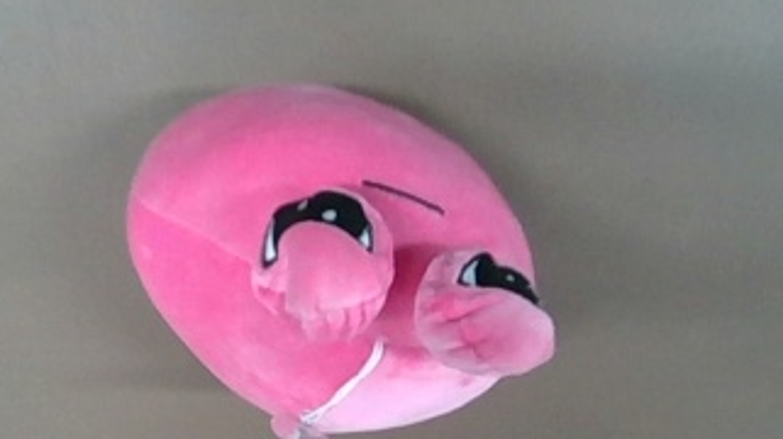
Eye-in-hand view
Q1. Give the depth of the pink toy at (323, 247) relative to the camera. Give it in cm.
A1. Estimated at 31.4 centimetres.

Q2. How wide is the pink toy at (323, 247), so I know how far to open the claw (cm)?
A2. Close to 15.0 centimetres.

